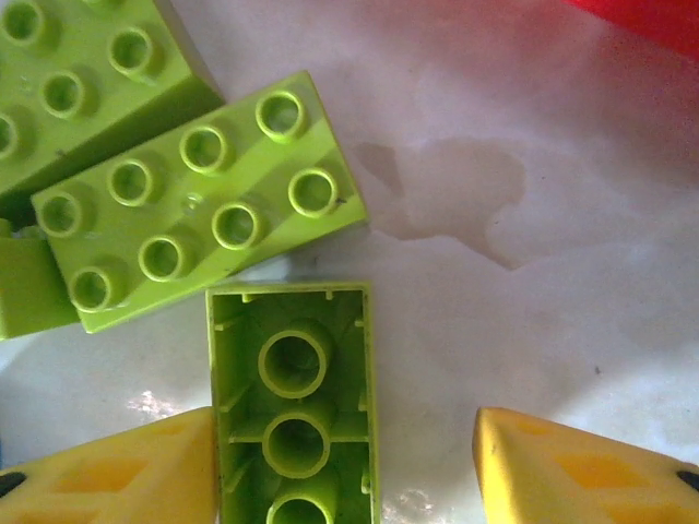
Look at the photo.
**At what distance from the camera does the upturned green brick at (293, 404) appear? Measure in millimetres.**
91 mm.

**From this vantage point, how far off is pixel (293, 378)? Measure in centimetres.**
9.2 cm.

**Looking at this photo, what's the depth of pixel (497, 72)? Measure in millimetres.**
99 mm.

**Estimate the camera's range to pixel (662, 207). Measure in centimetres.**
9.8 cm.

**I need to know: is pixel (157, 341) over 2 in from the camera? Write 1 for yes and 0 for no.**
1

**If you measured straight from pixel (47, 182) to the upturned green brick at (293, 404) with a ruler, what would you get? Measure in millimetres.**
71 mm.

